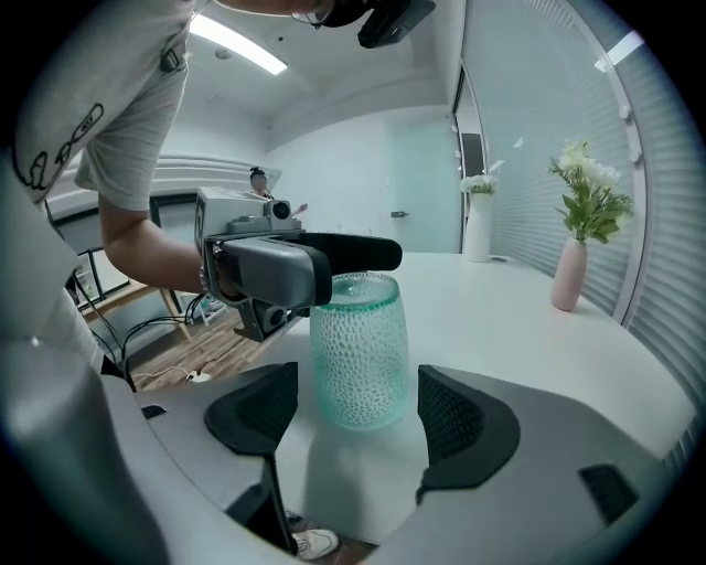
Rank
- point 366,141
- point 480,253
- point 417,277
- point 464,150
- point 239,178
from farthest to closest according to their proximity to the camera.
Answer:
point 239,178 > point 366,141 > point 464,150 > point 480,253 > point 417,277

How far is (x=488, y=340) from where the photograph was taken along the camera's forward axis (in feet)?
0.579

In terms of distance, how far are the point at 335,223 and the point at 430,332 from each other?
7.877ft

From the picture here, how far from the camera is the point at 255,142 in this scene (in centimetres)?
206.9

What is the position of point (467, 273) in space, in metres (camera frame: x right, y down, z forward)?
(0.325, -0.029, 0.420)

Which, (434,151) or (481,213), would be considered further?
(434,151)

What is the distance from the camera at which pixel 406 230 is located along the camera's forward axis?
204.4cm

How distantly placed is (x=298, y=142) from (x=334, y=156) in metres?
0.762

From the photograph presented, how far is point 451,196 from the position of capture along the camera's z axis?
1683 mm

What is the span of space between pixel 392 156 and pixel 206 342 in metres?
2.988

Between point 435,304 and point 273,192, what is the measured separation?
3.258 metres

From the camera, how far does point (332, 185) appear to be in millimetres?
2187

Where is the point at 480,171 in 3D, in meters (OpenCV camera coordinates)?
(1.520, -1.341, 1.473)

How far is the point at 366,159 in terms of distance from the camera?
1.885 metres

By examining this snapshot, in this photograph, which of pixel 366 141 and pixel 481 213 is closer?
pixel 481 213

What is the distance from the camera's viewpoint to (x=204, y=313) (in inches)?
67.13

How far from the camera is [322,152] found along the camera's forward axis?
2.047m

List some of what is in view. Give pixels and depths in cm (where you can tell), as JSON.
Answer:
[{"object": "white vase", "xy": [477, 235], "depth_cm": 48.4}, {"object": "green dimpled glass cup", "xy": [355, 352]}, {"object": "pink vase", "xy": [570, 277]}, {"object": "white table", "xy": [519, 321]}]
